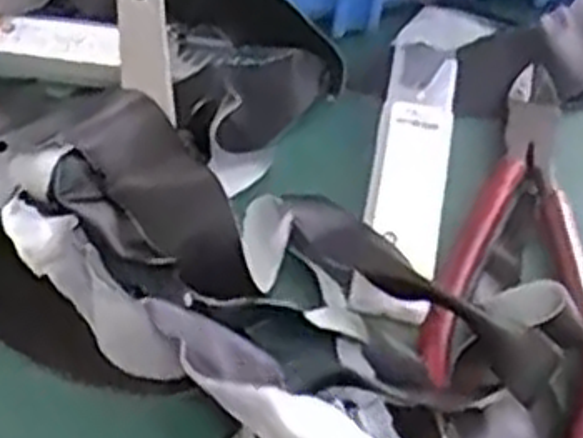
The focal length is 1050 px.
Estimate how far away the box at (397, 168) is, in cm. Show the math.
Edges: (430, 46), (387, 318)
Real size ≈ 9.6 cm
Size in the image = √((430 - 387)² + (318 - 46)²) = 275 px
Depth = focal length · real size / size in the image = 1050 · 9.6 / 275 = 36.7 cm
